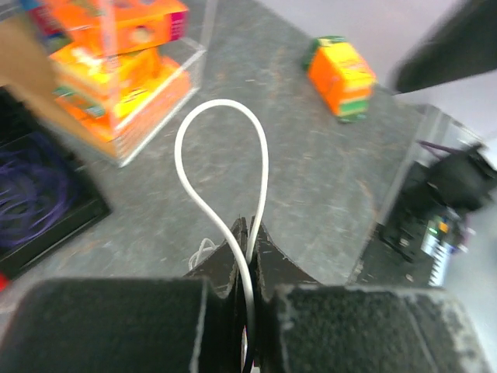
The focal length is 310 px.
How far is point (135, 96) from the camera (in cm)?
41.2
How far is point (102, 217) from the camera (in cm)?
35.4
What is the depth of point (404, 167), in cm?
56.9
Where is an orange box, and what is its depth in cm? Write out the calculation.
Location: (342, 70)
Opposite edges: (315, 39), (365, 112)
Span in the image = √((365 - 315)² + (112 - 39)²) = 88 px
Real span ≈ 17.1 cm
Distance = focal length × real span / span in the image = 310 × 17.1 / 88 = 60.2 cm
